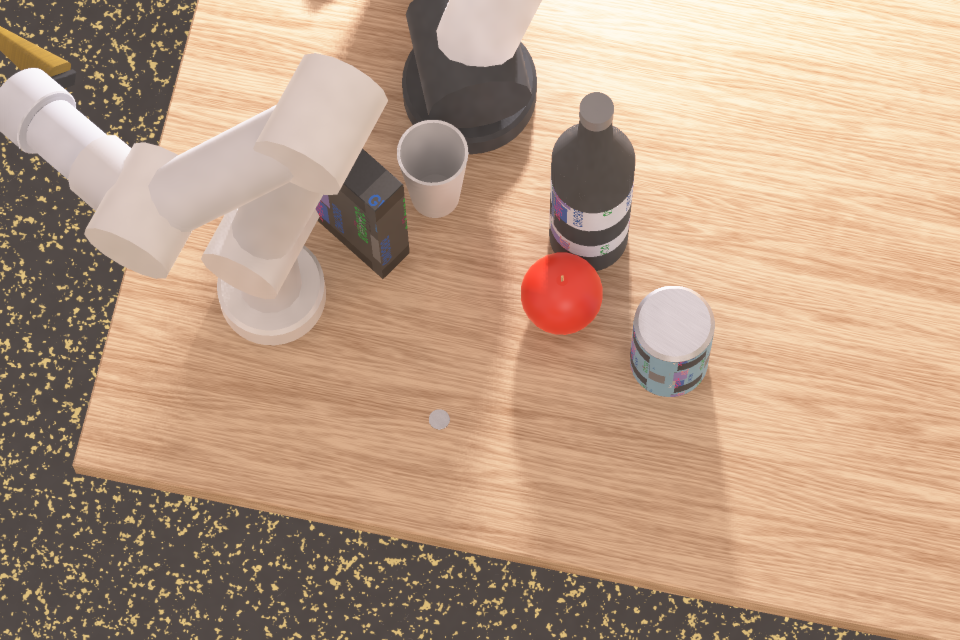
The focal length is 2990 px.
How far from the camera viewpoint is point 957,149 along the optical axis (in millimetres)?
2899

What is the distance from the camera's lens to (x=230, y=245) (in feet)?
8.756

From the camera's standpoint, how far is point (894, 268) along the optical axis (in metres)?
2.858

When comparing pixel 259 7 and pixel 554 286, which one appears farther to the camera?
pixel 259 7

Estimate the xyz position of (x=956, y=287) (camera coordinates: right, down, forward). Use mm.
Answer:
(454, -31, 2851)

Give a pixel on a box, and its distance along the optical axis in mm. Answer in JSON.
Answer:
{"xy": [369, 215], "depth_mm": 2720}

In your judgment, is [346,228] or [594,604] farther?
[594,604]

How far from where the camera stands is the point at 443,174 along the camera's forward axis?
9.477 ft

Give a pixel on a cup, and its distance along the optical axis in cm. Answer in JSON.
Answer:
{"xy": [433, 166], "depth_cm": 287.7}

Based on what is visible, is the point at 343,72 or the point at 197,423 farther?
the point at 197,423

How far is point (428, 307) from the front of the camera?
2.850 meters

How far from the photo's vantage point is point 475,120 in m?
2.850

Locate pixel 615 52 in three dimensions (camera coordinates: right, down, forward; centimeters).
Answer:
(13.3, -26.3, 293.8)

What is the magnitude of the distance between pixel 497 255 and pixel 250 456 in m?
0.306

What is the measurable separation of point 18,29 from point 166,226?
1.494 m

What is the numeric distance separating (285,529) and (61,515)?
0.273 meters

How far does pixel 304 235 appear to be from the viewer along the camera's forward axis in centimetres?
270.2

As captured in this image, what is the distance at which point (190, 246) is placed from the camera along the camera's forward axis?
113.13 inches

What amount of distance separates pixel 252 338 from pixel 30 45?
39.1 cm
